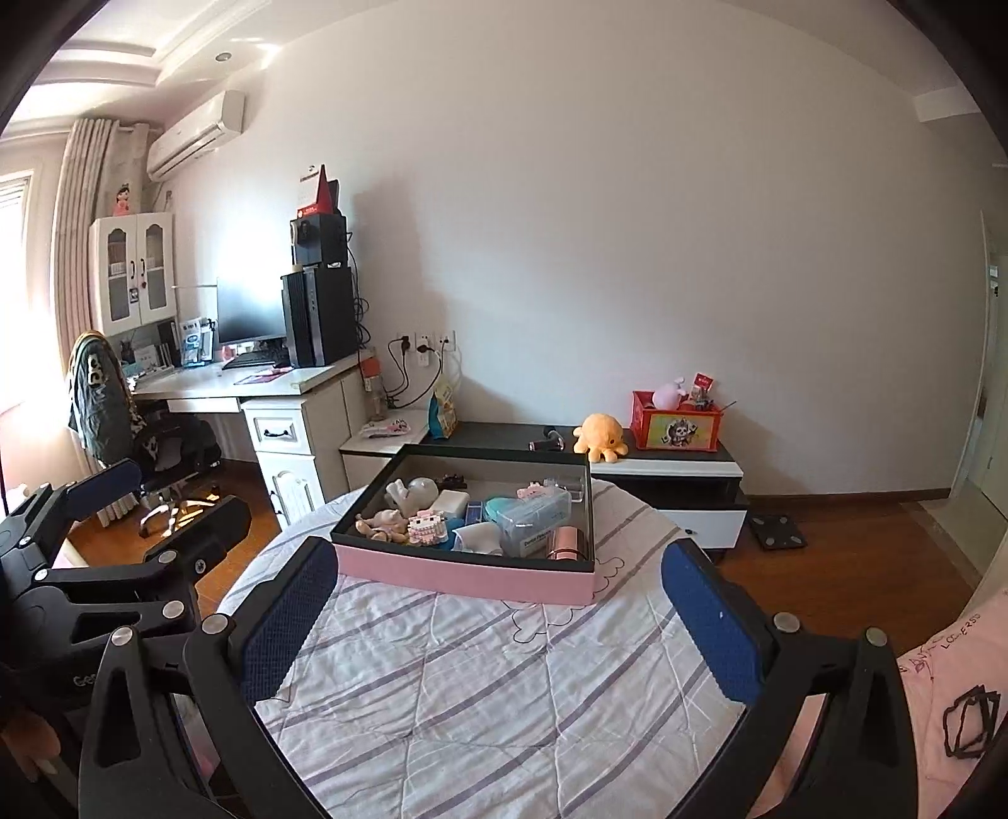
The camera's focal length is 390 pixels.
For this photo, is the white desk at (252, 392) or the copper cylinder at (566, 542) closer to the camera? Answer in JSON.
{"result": "copper cylinder"}
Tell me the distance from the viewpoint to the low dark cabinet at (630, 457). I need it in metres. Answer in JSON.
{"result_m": 1.296}
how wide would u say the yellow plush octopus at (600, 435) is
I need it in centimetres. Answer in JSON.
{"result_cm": 17.0}
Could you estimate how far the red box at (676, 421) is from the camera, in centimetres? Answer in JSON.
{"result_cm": 130.0}
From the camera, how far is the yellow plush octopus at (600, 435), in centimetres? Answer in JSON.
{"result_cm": 127.9}
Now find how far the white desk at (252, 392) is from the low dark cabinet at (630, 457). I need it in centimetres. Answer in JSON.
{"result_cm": 133.6}
